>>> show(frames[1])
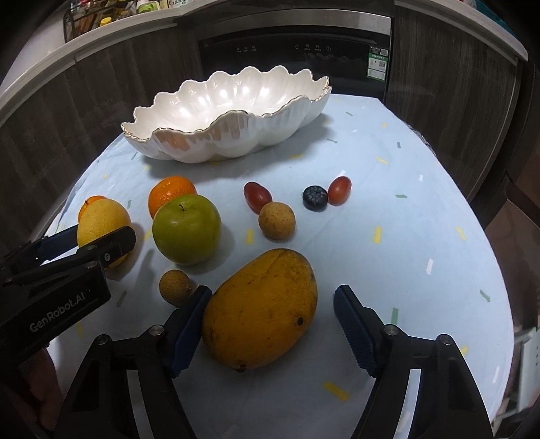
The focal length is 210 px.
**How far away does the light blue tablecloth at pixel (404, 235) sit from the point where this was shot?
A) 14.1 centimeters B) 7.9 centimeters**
A

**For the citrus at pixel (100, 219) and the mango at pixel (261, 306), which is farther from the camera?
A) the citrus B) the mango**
A

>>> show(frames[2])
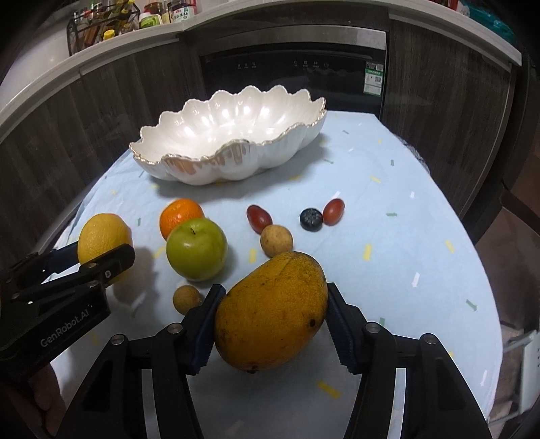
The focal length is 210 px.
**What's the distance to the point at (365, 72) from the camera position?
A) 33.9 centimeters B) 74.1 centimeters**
A

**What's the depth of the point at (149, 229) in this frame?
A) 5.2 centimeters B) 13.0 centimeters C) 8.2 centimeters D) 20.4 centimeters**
D

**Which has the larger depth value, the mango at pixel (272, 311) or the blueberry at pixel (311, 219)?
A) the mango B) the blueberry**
B

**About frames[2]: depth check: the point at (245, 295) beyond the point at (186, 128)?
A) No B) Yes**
A

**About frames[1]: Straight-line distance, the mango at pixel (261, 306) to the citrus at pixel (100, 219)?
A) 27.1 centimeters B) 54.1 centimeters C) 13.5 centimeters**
C

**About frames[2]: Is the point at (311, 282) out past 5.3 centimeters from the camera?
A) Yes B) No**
A

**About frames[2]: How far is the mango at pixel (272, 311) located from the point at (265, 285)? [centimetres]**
1.4 centimeters

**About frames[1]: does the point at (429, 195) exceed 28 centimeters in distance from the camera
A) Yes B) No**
B

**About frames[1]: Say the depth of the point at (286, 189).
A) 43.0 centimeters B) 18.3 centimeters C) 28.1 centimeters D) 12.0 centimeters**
B

